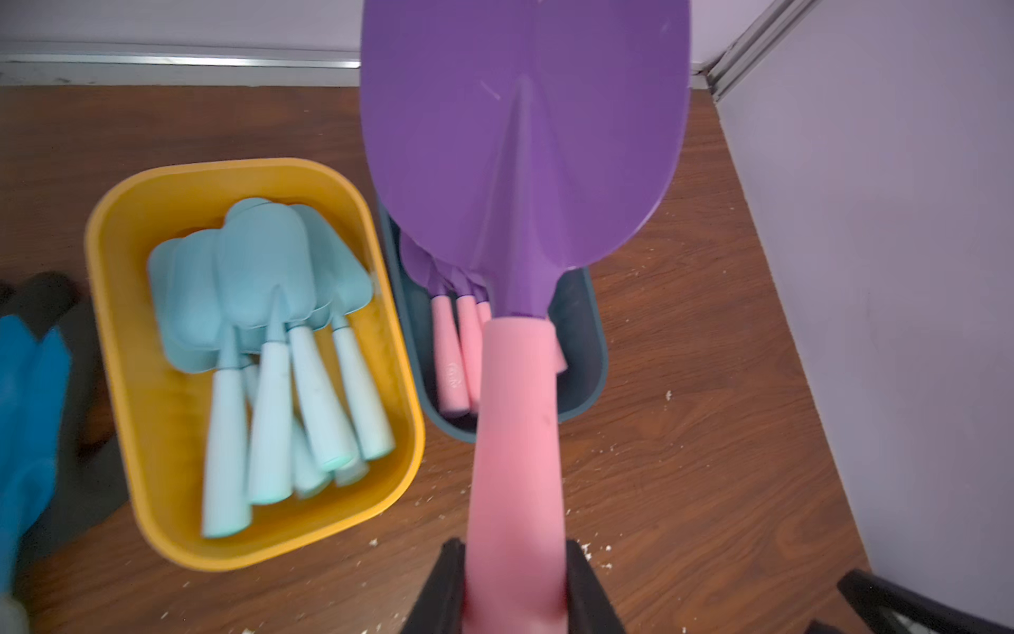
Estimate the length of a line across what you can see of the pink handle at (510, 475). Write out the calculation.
Physical size ≈ 1.9 cm
Endpoints: (473, 475), (561, 475)
Size in pixels = 561 - 473 = 88 px
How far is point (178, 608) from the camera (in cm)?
24.2
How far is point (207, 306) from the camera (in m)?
0.239
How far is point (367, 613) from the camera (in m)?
0.278
